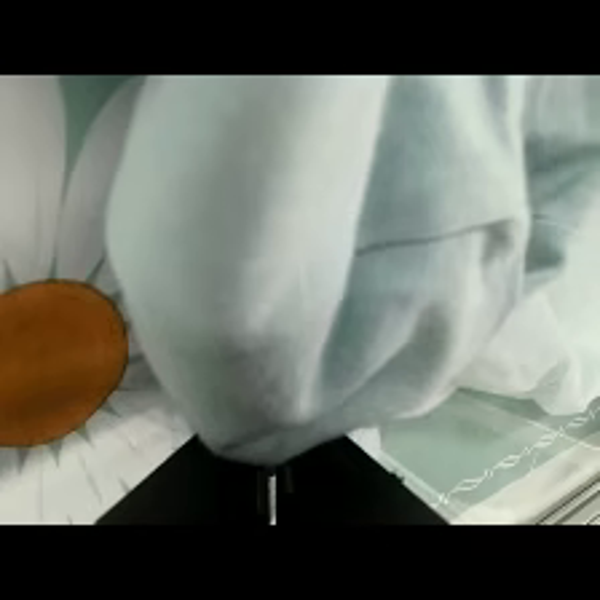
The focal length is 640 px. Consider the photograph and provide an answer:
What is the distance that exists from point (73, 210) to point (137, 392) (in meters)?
0.046

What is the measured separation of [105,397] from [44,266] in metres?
0.034

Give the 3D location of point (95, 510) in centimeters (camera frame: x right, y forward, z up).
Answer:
(-4.3, 15.0, -4.7)

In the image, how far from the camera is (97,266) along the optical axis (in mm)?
123

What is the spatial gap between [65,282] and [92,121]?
30mm

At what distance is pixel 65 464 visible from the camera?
14.0 cm

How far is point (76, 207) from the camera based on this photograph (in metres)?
0.116

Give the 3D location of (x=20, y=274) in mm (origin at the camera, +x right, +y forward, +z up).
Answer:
(-47, 116, 6)

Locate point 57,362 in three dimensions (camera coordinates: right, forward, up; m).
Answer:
(-0.044, 0.127, -0.010)

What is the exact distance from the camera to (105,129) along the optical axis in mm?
113

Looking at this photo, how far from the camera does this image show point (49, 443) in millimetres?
135

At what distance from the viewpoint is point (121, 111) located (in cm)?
11.3

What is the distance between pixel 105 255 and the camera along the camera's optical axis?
0.405 feet

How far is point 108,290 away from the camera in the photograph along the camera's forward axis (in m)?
0.127

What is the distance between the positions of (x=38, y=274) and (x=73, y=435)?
3.9 centimetres

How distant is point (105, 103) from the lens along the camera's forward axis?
111 millimetres

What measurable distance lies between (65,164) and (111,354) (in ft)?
0.134

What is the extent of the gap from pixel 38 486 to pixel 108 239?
57 mm
